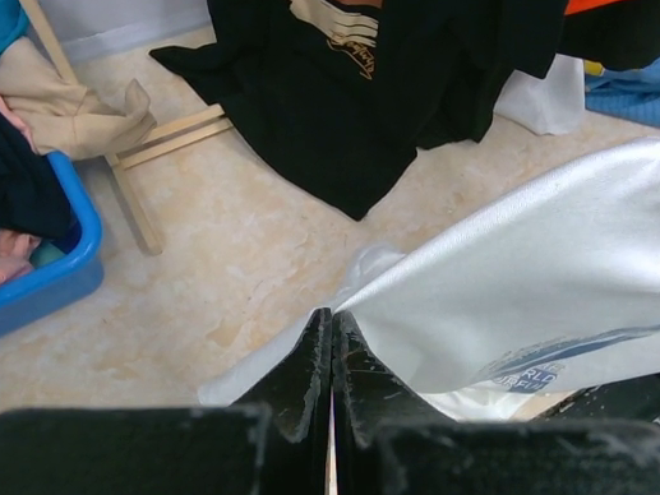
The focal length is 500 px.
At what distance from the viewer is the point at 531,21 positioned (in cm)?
40.1

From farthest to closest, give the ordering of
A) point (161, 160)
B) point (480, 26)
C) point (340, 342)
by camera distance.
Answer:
point (161, 160), point (480, 26), point (340, 342)

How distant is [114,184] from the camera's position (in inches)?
25.21

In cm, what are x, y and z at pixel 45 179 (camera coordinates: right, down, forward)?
(-29.3, -7.0, 51.2)

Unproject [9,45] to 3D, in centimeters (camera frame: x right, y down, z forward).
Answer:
(-33.8, -21.3, 52.7)

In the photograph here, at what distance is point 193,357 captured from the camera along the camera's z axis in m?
0.55

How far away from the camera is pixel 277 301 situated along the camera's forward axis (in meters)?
0.59

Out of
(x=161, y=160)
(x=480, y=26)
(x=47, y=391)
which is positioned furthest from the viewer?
(x=161, y=160)

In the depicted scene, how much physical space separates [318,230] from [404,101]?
0.610 feet

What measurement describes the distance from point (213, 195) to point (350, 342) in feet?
1.83

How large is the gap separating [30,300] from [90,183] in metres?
0.20

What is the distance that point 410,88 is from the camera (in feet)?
1.83

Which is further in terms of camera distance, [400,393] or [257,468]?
[400,393]

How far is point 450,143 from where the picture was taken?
70.8 centimetres

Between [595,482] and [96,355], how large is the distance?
59.4 centimetres

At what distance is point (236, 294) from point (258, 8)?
1.240 ft

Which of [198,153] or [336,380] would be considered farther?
[198,153]

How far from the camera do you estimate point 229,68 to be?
69.7 centimetres

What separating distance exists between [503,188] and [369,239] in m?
0.21

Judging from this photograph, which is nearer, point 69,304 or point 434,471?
point 434,471

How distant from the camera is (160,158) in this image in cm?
66.2

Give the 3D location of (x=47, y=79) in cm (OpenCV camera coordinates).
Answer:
(-27.7, -16.5, 49.0)

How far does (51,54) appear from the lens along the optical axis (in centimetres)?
46.0
